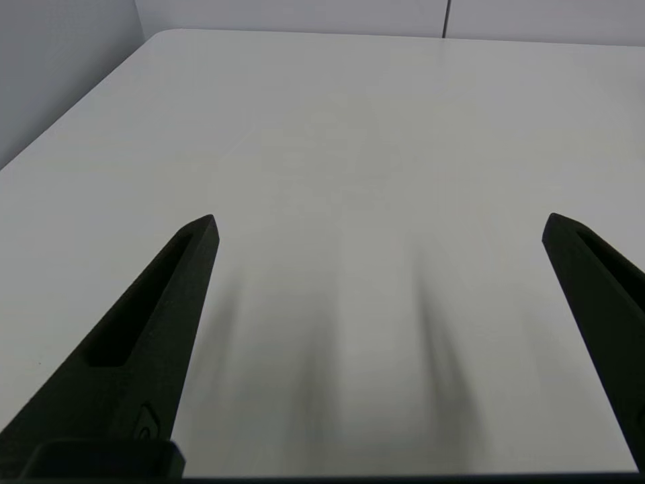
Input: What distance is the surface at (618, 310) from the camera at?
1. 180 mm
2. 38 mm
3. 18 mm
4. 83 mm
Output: 4.
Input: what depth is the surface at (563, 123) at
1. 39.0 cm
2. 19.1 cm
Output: 1.
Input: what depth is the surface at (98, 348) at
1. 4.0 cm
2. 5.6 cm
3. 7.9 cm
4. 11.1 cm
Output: 3.
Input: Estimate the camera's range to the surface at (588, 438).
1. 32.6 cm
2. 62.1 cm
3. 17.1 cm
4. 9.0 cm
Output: 3.
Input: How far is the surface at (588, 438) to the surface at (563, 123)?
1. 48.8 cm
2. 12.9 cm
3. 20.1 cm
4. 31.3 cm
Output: 4.
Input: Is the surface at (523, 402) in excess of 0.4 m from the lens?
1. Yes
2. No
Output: 2.
